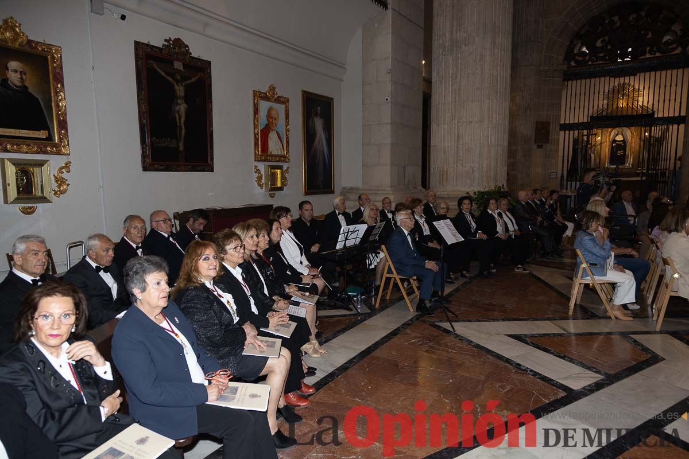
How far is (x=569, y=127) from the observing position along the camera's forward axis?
16156 mm

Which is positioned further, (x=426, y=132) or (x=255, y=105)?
(x=426, y=132)

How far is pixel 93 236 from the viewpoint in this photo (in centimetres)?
387

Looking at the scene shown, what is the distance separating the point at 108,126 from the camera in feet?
18.8

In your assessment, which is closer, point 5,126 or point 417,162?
point 5,126

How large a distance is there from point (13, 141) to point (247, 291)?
3.38 meters

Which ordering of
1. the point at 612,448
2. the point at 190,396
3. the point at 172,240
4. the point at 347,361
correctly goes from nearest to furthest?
the point at 190,396 < the point at 612,448 < the point at 347,361 < the point at 172,240

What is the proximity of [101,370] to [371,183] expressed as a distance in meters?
8.62

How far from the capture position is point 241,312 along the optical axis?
335 cm

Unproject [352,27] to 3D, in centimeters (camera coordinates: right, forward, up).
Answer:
(18, 1000, 469)

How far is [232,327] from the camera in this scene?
2973mm

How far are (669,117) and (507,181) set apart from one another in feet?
18.3

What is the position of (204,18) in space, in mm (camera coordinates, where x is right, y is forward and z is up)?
(-2237, 6871, 3371)

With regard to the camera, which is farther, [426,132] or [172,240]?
[426,132]

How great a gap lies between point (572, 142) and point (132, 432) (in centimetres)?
1957

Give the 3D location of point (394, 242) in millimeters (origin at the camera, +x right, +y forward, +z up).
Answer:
(691, 6000, -180)

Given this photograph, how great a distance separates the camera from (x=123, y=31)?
5828 millimetres

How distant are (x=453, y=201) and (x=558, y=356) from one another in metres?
5.43

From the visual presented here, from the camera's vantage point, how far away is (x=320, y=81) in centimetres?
985

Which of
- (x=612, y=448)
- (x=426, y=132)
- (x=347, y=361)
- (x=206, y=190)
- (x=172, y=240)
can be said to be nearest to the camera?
(x=612, y=448)

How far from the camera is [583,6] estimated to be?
49.7ft

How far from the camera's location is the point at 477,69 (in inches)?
367

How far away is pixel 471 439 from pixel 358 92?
346 inches
